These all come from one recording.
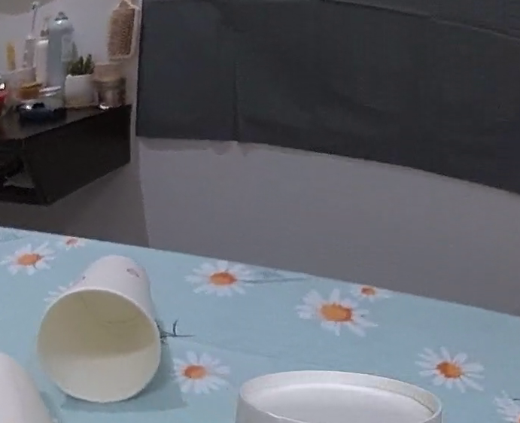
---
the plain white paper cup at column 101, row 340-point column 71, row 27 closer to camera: The plain white paper cup at column 101, row 340
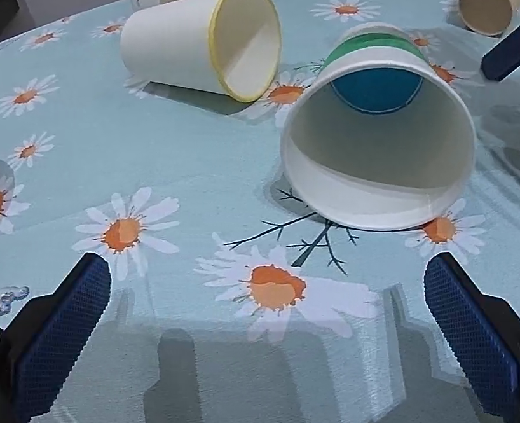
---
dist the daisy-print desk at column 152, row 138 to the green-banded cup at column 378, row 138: 12.7 centimetres
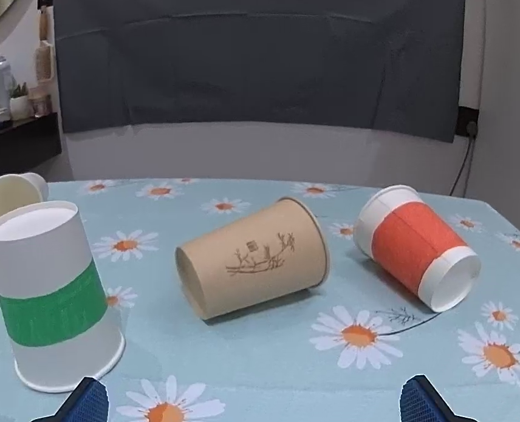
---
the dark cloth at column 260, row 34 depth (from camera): 90.9 centimetres
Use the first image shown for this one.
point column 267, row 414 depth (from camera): 9.3 centimetres
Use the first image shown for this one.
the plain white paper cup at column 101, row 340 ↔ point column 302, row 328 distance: 15.5 centimetres
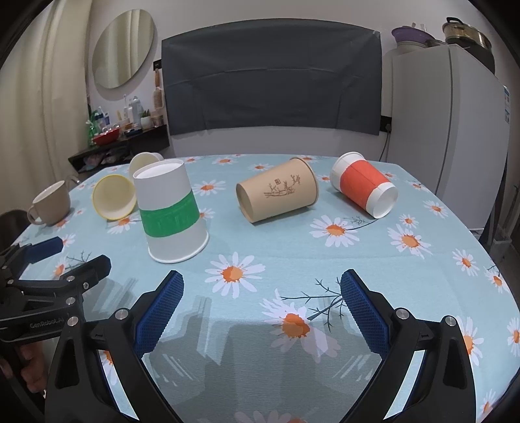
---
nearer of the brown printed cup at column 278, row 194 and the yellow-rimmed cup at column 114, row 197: The brown printed cup
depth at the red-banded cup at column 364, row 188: 23.7 centimetres
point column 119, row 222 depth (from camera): 25.8 centimetres
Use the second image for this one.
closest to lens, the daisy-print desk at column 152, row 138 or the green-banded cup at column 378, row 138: The green-banded cup
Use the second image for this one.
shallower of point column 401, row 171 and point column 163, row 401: Point column 163, row 401
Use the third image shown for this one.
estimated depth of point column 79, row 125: 102.6 centimetres
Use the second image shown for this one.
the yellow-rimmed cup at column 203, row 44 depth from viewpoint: 19.0 centimetres
